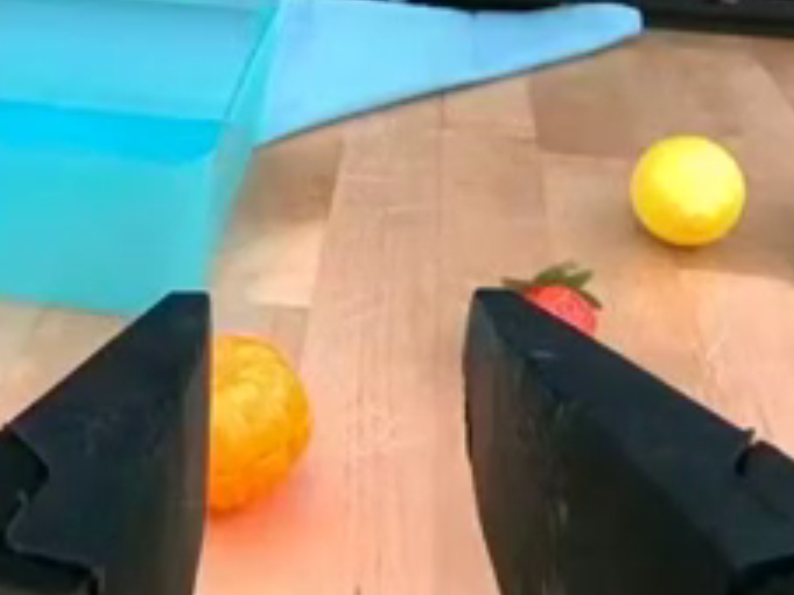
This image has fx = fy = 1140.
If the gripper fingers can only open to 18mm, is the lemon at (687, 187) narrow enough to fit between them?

Nope.

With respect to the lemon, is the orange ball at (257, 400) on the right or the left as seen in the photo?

Left.

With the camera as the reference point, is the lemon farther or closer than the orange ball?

Farther.

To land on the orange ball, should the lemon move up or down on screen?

Down.

